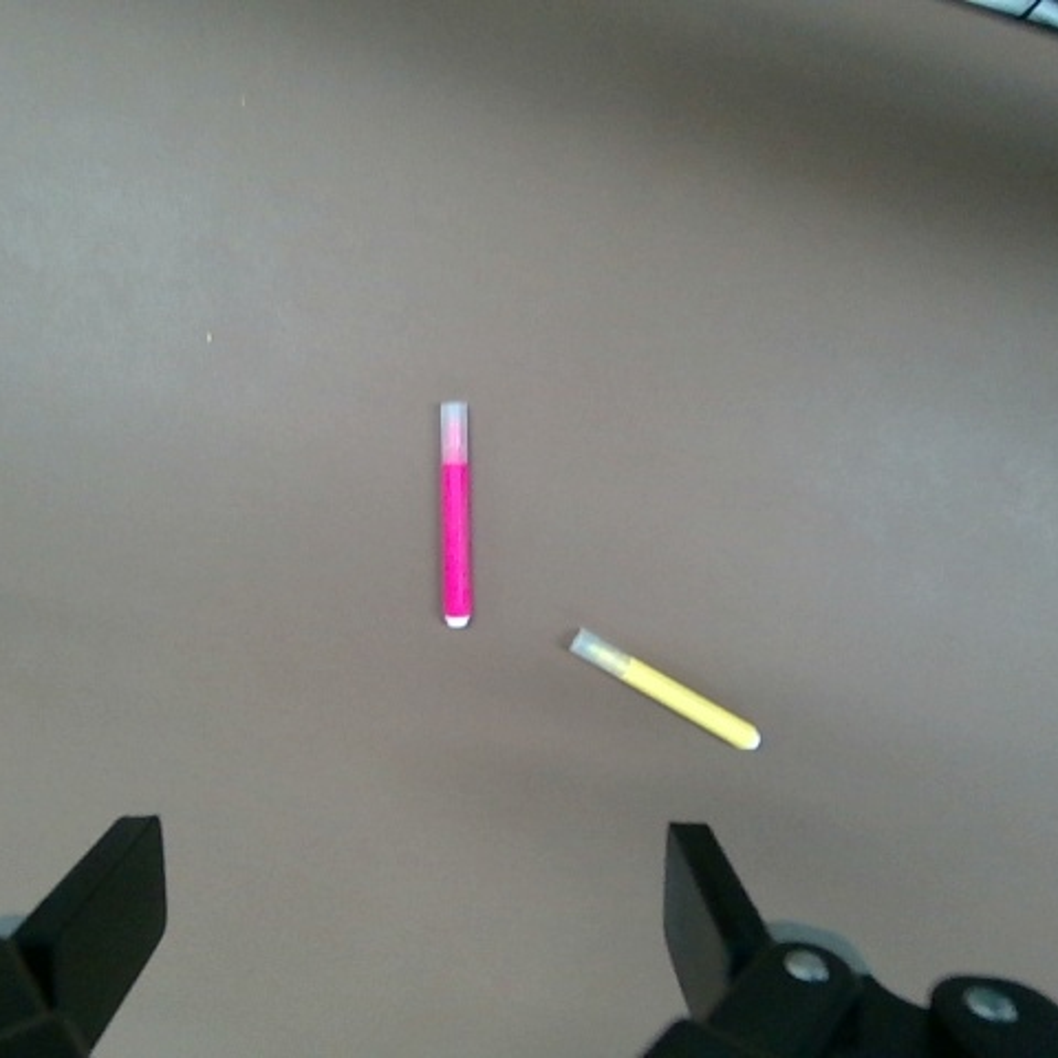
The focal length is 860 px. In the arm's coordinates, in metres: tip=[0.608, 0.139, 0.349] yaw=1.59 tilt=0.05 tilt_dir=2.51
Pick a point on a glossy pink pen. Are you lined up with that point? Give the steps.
Glossy pink pen: pixel (455, 413)
Where the gripper would land: (439, 588)
Gap right in the picture ≈ 0.011 m
Gap up in the picture ≈ 0.105 m
Picture right, in the arm's axes = (cos(yaw), sin(yaw)) = (cos(1.59), sin(1.59)) = (-0.019, 1.000)
Picture up, in the arm's axes = (-sin(yaw), cos(yaw)) = (-1.000, -0.019)
Move = gap right · picture right + gap up · picture up = 0.011 · (-0.019, 1.000) + 0.105 · (-1.000, -0.019) = (-0.105, 0.009) m
Target = tip + move = (0.608, 0.139) + (-0.105, 0.009) = (0.503, 0.148) m
Length of the move = √((-0.105)² + 0.009²) = 0.105 m
Lined up (within 0.02 m)? 0.105 ≥ 0.02, so no
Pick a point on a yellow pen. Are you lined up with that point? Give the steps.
Yellow pen: pixel (591, 649)
Where the gripper would land: (439, 588)
Gap right in the picture ≈ 0.091 m
Gap up in the picture ≈ -0.039 m
Picture right, in the arm's axes = (cos(yaw), sin(yaw)) = (cos(1.59), sin(1.59)) = (-0.019, 1.000)
Picture up, in the arm's axes = (-sin(yaw), cos(yaw)) = (-1.000, -0.019)
Move = gap right · picture right + gap up · picture up = 0.091 · (-0.019, 1.000) + (-0.039) · (-1.000, -0.019) = (0.037, 0.092) m
Target = tip + move = (0.608, 0.139) + (0.037, 0.092) = (0.645, 0.231) m
Length of the move = √(0.037² + 0.092²) = 0.099 m
Lined up (within 0.02 m)? 0.099 ≥ 0.02, so no
